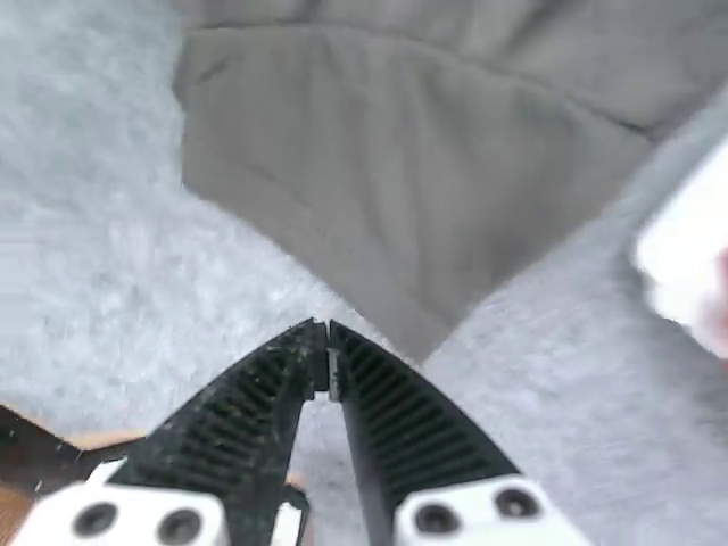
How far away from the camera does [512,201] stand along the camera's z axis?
0.560ft

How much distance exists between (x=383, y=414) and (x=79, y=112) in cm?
13.5

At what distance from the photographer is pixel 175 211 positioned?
17.7cm

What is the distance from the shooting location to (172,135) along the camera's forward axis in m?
0.17

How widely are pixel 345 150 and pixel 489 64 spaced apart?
50 millimetres

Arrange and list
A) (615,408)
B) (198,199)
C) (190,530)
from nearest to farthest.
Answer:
(190,530)
(198,199)
(615,408)

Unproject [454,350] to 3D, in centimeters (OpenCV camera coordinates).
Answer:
(3.7, 3.2, 20.0)

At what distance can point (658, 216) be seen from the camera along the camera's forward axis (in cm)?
15.9

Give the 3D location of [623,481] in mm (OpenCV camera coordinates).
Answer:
(118, 95, 230)

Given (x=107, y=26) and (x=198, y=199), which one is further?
(x=198, y=199)

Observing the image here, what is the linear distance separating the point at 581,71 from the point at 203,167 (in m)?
0.12

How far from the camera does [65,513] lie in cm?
7.2

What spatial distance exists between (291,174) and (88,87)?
6.6 centimetres

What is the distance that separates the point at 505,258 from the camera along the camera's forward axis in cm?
18.1

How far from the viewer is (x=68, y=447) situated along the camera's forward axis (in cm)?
23.3

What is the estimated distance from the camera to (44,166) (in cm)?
17.1

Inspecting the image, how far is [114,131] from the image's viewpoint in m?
0.17

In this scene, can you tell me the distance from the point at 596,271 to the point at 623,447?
9.0cm

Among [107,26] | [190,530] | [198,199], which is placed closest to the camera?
[190,530]

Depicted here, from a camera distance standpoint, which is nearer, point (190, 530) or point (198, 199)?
point (190, 530)

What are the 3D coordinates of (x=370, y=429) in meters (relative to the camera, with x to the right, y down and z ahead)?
(0.002, 0.030, 0.096)

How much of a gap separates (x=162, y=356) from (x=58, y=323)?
0.04 metres

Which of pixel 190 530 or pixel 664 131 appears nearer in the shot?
pixel 190 530
